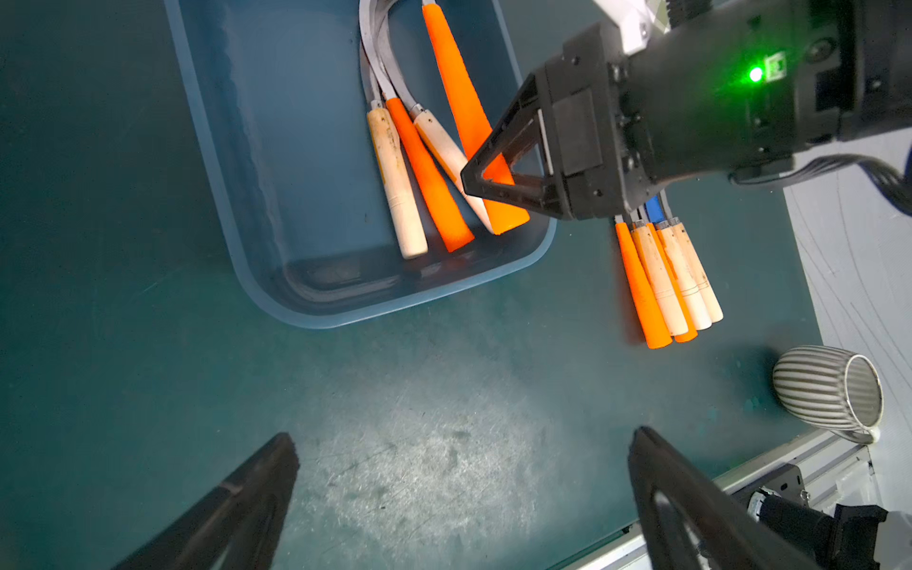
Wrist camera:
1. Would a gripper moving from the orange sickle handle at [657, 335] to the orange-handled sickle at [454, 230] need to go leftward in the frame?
Yes
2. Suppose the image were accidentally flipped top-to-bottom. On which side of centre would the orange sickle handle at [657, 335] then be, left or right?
Right
